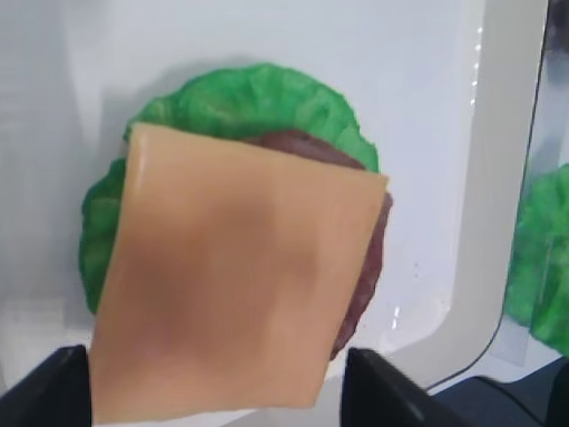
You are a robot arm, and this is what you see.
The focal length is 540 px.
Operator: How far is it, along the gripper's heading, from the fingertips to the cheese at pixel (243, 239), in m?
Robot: 0.038
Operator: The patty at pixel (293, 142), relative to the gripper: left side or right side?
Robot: right
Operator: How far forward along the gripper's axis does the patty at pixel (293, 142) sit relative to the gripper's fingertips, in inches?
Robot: 2.2
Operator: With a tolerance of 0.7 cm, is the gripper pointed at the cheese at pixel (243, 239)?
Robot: no
